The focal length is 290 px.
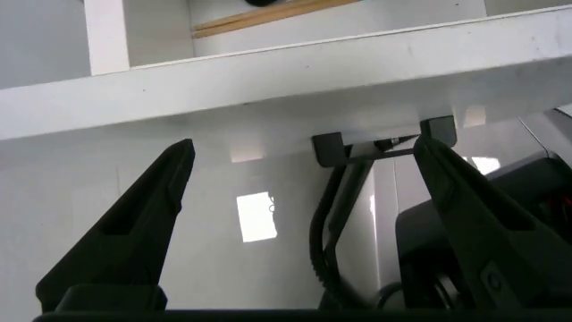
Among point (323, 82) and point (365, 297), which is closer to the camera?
point (323, 82)

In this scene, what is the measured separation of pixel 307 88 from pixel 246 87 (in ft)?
0.081

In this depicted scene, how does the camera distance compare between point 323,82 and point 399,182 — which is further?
point 399,182

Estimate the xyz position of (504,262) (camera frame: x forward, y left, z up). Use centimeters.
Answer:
(7.6, -5.7, -2.6)

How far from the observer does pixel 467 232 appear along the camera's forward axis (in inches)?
3.63

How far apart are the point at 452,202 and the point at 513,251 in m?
0.029

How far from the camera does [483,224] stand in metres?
0.084

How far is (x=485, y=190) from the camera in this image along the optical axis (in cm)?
9.4

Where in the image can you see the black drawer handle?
[384, 147]

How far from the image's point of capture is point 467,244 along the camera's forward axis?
93 mm

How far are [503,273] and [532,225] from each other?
0.016 metres

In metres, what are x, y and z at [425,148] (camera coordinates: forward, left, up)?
(0.118, -0.057, 0.007)

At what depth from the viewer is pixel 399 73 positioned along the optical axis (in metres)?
0.116

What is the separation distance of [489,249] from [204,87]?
11.2 cm

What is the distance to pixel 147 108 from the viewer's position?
0.120m

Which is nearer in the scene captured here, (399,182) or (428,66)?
(428,66)

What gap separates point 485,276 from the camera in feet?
0.277

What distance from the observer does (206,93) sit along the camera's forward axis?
0.388 feet
